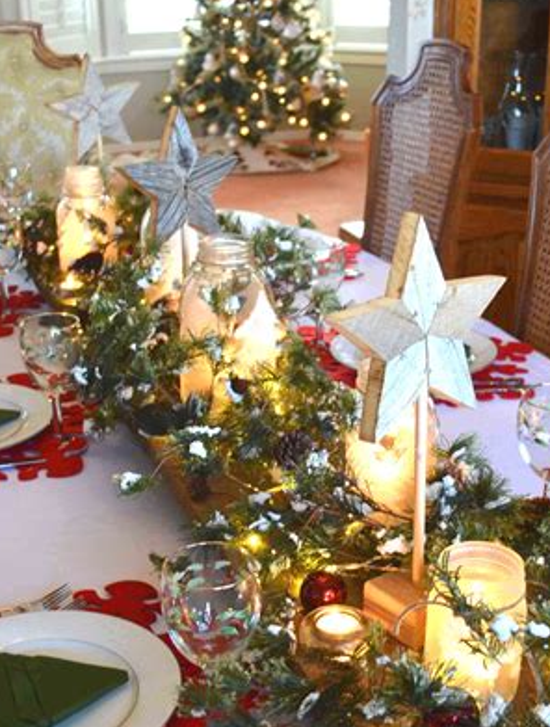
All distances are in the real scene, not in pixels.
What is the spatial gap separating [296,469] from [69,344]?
0.48 metres

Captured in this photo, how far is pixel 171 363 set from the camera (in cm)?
151

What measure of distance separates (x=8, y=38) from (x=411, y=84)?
1.24 metres

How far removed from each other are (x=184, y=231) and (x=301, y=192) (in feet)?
15.3

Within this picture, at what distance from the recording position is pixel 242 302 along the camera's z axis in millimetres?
1507

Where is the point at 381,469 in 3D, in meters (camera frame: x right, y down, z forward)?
(0.11, 0.11, 1.20)

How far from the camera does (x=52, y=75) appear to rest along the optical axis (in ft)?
10.7

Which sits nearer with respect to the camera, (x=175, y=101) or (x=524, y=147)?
(x=524, y=147)

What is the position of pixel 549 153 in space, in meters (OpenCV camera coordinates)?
(0.50, -0.38, 2.14)

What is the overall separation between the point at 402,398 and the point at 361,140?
21.7 feet

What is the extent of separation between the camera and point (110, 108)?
2.37m

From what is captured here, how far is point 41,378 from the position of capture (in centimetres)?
154

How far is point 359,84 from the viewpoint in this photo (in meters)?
7.50

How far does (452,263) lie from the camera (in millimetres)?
2480

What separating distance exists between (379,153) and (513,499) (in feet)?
5.62

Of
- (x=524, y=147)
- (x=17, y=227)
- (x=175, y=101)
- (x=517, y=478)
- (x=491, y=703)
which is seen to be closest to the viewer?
(x=491, y=703)

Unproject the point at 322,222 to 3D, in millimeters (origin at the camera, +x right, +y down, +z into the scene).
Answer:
(233, -693, 5795)

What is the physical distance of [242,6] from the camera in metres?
6.57

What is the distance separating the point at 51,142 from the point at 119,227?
1.21 meters

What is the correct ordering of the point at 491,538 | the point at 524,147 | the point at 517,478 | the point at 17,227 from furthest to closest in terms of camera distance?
the point at 524,147 → the point at 17,227 → the point at 517,478 → the point at 491,538

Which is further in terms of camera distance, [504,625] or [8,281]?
[8,281]

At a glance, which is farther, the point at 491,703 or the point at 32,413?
the point at 32,413

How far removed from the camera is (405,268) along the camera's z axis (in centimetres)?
97
